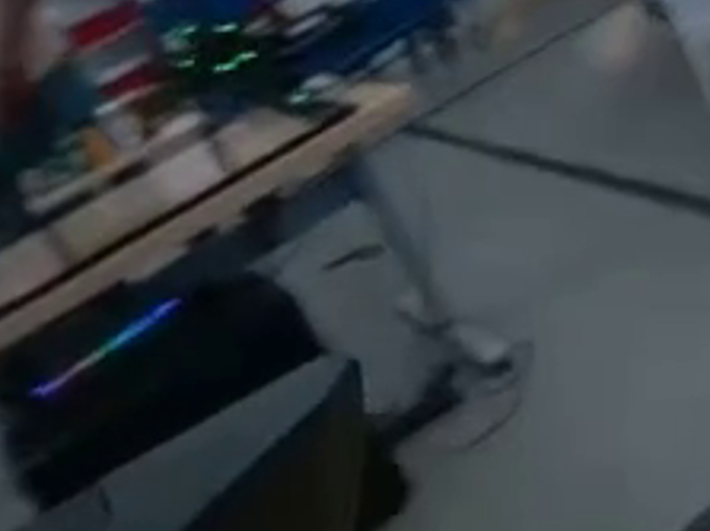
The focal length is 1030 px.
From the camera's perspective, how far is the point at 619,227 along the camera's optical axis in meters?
2.997

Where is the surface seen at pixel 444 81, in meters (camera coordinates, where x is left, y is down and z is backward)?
(-0.466, -0.952, -5.317)

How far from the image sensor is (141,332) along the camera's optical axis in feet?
7.784

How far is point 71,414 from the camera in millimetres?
2141

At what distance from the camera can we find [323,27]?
9.207ft

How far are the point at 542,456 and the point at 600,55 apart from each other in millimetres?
2837

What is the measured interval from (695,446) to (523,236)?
54.32 inches

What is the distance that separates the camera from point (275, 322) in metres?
2.119

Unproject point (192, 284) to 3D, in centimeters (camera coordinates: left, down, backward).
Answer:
(36.0, 4.2, -254.0)

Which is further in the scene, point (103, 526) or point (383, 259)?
point (383, 259)

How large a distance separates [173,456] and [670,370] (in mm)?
2276

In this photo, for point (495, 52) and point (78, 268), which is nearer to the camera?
point (78, 268)

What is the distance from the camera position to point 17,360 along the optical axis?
2.544 meters

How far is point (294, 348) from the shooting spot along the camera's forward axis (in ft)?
7.055

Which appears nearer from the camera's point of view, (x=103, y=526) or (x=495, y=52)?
(x=103, y=526)

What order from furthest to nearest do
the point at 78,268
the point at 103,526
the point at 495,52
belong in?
the point at 495,52
the point at 78,268
the point at 103,526

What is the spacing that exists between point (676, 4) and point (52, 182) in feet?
5.412

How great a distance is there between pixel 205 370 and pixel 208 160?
0.670m

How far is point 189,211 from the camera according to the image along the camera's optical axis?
7.661 ft

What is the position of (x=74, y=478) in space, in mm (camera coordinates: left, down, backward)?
(488, 383, -2021)

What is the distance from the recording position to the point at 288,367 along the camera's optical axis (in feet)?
7.056

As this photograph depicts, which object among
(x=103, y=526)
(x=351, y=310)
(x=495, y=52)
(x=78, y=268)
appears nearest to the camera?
(x=103, y=526)

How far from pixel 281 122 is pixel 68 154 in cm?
48.1
